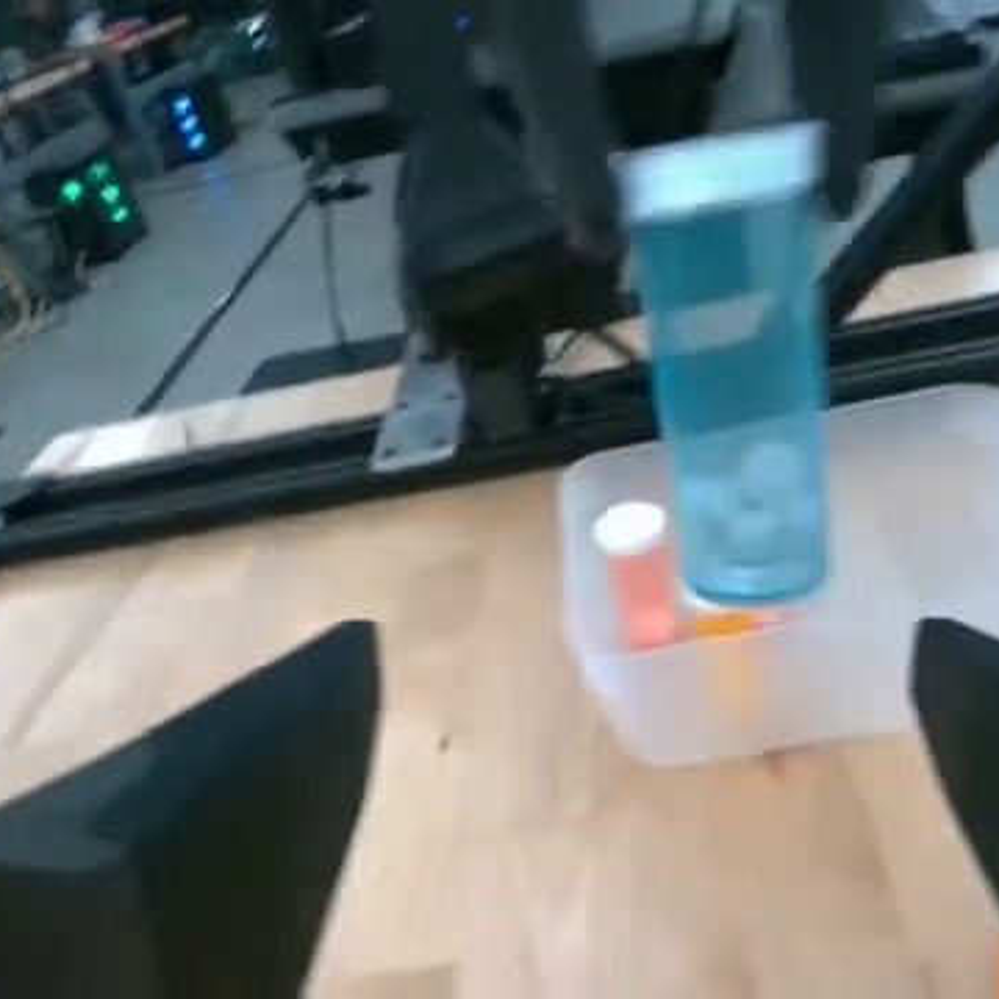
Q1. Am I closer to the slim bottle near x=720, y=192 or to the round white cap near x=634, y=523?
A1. The slim bottle

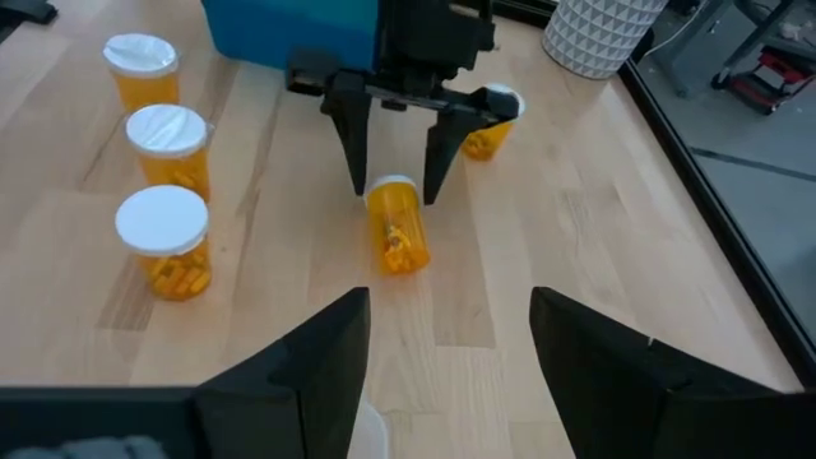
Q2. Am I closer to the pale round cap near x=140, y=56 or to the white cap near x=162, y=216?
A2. The white cap

